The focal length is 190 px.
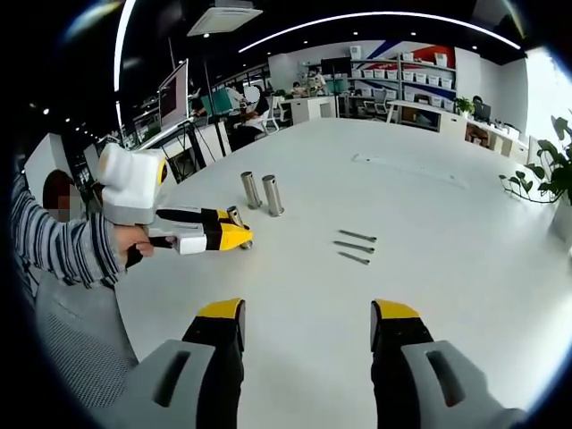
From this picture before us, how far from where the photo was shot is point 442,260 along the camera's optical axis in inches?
7.33

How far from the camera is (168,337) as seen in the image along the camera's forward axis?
0.15 metres

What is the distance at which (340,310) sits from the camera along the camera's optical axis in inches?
6.66

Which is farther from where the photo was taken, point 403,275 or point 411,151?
point 411,151

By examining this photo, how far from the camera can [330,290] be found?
0.619 feet

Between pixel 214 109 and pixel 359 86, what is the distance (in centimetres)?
452.5

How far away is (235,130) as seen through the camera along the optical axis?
8.020 ft

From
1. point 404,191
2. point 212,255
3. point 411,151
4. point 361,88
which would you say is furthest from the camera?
point 361,88

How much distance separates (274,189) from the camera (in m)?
0.28

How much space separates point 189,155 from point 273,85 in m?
4.65

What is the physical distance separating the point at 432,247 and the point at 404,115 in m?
4.94

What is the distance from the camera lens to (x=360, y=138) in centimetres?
60.7

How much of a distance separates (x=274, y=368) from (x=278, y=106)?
4080 millimetres

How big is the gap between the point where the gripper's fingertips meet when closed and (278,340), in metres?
0.06

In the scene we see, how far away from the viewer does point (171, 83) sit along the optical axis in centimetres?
49.8

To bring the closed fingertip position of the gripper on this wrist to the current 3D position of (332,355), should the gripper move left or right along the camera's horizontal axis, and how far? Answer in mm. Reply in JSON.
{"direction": "right", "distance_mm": 27}

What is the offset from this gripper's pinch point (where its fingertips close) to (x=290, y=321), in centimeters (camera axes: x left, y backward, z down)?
(1.1, -4.2, 3.9)

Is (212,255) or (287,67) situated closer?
(212,255)

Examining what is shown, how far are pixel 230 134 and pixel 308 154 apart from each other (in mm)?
2397

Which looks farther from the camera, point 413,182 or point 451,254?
point 413,182

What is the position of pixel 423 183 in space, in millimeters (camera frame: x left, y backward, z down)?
(-263, -330, -73)

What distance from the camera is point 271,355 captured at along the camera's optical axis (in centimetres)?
14.0

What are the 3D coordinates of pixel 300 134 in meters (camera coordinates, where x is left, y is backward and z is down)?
(-0.013, -0.715, -0.341)

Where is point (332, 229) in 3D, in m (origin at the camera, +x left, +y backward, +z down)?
(-0.048, -0.263, 0.015)

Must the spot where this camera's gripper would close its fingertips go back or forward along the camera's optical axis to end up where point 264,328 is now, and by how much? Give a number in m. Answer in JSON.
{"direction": "forward", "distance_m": 0.037}

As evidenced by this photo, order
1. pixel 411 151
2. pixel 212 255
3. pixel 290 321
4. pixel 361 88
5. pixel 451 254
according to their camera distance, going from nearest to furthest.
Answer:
pixel 290 321 → pixel 451 254 → pixel 212 255 → pixel 411 151 → pixel 361 88

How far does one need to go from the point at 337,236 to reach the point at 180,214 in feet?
0.67
